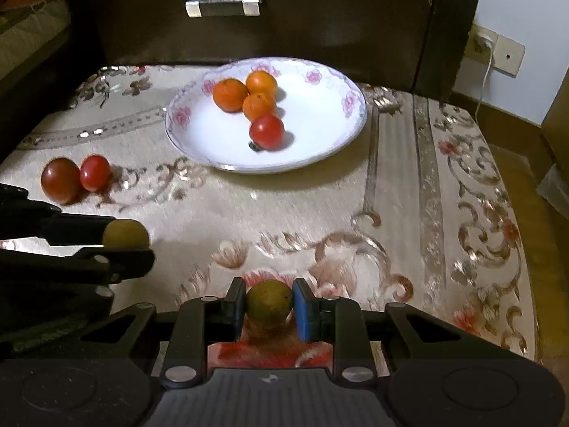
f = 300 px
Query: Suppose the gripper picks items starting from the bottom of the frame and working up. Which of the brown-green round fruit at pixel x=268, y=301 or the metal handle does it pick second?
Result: The metal handle
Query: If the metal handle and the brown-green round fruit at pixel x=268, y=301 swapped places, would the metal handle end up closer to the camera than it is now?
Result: Yes
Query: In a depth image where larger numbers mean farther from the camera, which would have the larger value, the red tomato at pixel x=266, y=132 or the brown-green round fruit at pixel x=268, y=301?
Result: The red tomato
